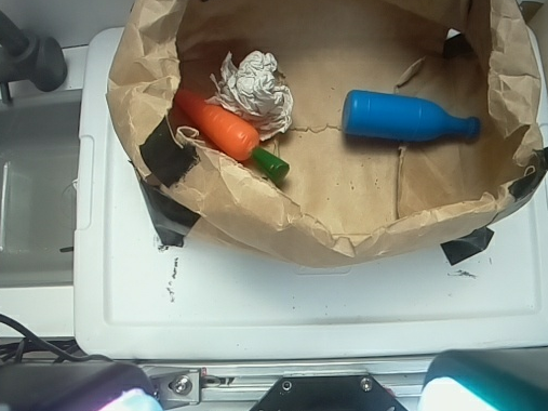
To pick up the blue bottle located at 404,116, how wide is it across? No need to be exact. Write numbers in words. Thirty-three millimetres.
